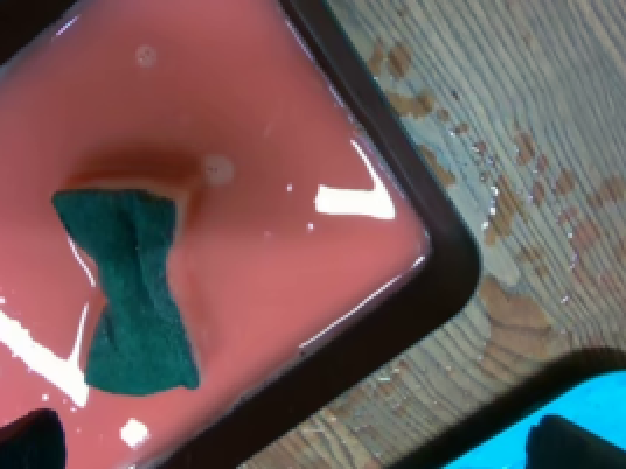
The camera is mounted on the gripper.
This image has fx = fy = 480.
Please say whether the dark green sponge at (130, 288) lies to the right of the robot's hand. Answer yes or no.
no

